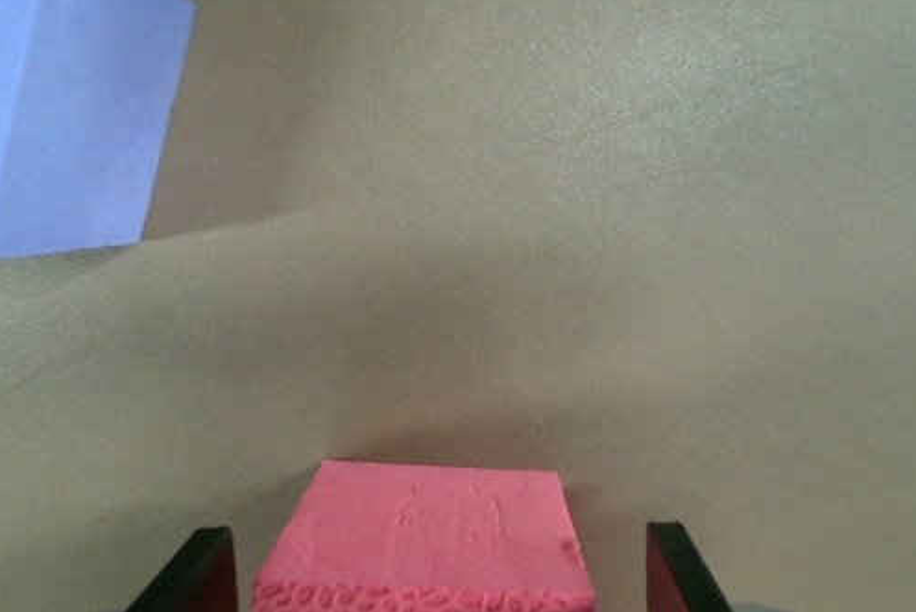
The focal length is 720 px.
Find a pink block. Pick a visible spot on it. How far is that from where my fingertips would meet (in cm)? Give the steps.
Where the fingertips would meet: at (440, 539), depth ≈ 16.4 cm
Pink block: at (423, 590), depth ≈ 12.1 cm
Forward = object depth - fingertip depth = 12.1 - 16.4 = -4.3 cm
Right of the fingertips ≈ 0.0 cm
Down from the fingertips ≈ -0.7 cm
Total distance = sqrt(forward^2 + right^2 + down^2) = sqrt((-4.3)^2 + 0.0^2 + (-0.7)^2) = 4.4 cm
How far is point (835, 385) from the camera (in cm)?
18.2
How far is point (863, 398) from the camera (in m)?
0.18
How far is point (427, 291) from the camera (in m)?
0.18
